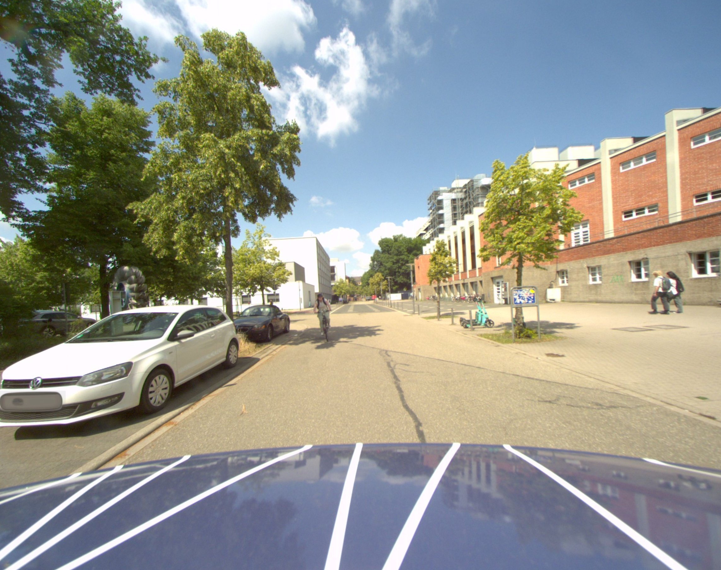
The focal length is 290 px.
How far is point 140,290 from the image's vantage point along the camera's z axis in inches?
462

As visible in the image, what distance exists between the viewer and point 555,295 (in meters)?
22.5

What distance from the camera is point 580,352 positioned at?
23.2ft

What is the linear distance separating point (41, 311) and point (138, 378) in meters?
9.63

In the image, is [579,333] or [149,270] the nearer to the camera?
[579,333]

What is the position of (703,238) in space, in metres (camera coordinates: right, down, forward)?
(15.63, -2.07, 13.26)

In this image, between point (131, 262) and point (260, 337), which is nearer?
point (260, 337)

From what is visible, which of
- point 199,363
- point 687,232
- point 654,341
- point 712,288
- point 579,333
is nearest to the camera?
point 199,363

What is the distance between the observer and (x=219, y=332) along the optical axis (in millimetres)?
6043

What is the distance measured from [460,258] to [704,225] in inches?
1103

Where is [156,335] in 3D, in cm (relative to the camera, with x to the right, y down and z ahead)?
(-428, 106, 596)

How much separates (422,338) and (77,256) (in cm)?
2055

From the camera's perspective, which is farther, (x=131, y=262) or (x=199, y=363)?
(x=131, y=262)

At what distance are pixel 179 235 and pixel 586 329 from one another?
13.4m

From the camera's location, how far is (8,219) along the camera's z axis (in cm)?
1255

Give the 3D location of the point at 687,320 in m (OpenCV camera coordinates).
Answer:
(12.12, 1.33, 10.63)

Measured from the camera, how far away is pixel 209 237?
9.44 meters

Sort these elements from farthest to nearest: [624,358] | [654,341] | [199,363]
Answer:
1. [654,341]
2. [624,358]
3. [199,363]

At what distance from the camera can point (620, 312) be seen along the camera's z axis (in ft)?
46.9

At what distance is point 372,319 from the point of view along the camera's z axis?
66.9ft

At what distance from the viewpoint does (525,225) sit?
9.41 metres

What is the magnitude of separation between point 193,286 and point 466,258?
131 ft

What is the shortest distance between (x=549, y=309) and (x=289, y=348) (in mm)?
17171
